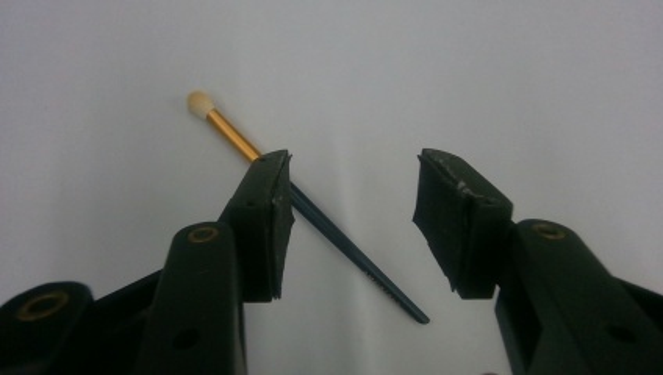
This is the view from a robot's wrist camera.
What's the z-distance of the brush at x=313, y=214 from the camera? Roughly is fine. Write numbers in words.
One hundred sixty-five millimetres
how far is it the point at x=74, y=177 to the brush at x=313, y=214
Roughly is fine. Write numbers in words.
One hundred fourteen millimetres
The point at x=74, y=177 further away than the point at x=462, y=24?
Nope
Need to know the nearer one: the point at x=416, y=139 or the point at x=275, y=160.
The point at x=275, y=160
